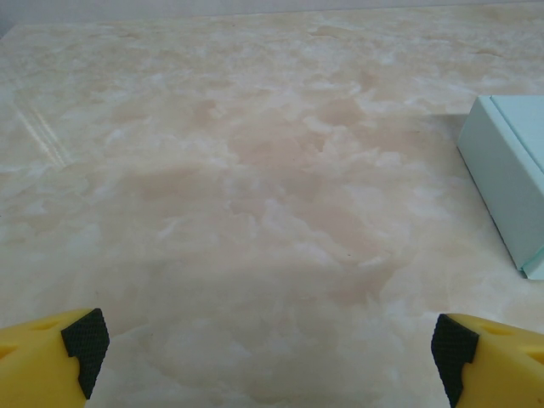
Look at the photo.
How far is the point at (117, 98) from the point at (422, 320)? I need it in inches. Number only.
11.2

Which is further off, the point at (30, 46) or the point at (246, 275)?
point at (30, 46)

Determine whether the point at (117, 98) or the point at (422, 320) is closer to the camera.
point at (422, 320)

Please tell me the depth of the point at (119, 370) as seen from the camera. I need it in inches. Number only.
5.9

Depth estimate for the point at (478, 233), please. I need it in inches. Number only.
7.5

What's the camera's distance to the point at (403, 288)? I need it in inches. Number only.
6.8

